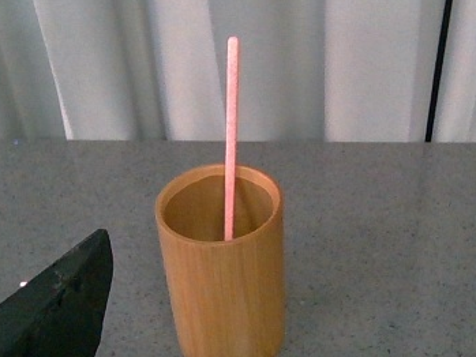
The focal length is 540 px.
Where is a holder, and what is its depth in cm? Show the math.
Position in the image: (221, 288)
Endpoints: (165, 271), (282, 269)
Apparent span = √((282 - 165)² + (271 - 269)²) = 117 px
Physical span ≈ 7.5 cm
Distance from the camera = focal length × physical span / apparent span = 540 × 7.5 / 117 = 34.6 cm
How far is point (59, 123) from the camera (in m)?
0.68
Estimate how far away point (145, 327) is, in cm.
41.8
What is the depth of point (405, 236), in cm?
50.6
